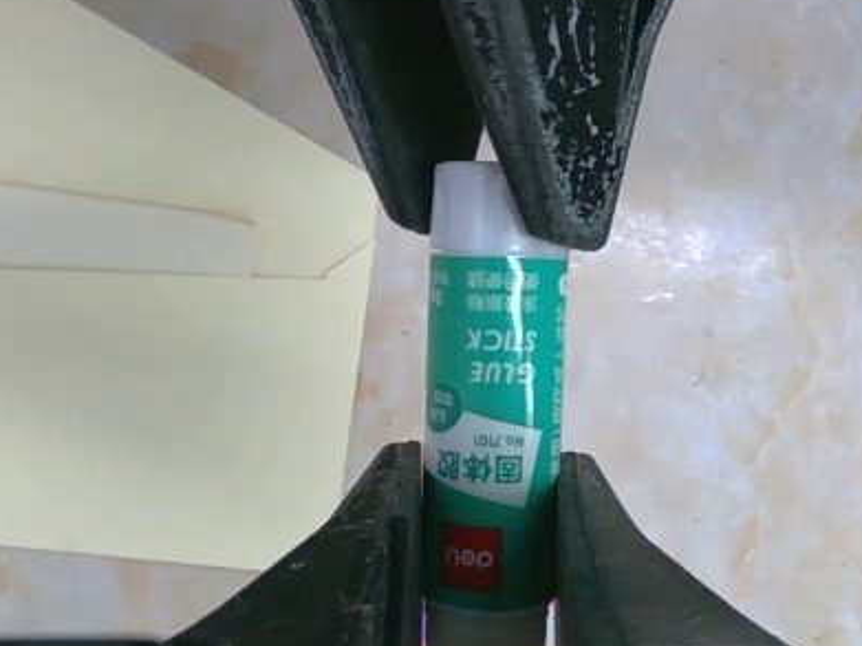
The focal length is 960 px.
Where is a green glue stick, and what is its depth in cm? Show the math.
Position in the image: (494, 316)
Endpoints: (426, 434), (561, 439)
Size in pixels = √((561 - 426)² + (439 - 434)²) = 135 px
Real size ≈ 1.8 cm
Depth = focal length × real size / size in pixels = 960 × 1.8 / 135 = 12.8 cm
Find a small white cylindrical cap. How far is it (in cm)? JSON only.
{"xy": [481, 642], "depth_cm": 12.8}
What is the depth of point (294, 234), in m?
0.307
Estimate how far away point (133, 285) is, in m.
0.295
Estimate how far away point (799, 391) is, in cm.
34.0
